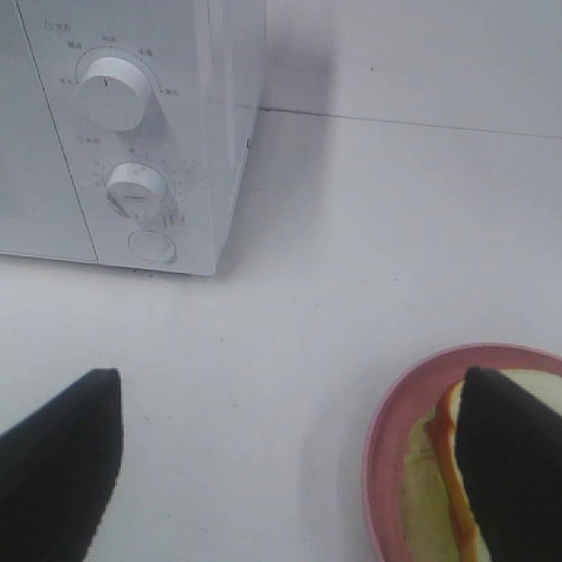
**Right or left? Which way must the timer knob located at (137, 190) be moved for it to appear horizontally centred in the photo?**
Right

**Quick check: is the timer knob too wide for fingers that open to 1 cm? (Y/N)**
Y

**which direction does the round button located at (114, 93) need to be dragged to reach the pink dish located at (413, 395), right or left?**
Right

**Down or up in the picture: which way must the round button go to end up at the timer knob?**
Down

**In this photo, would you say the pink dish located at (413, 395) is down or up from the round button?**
Down

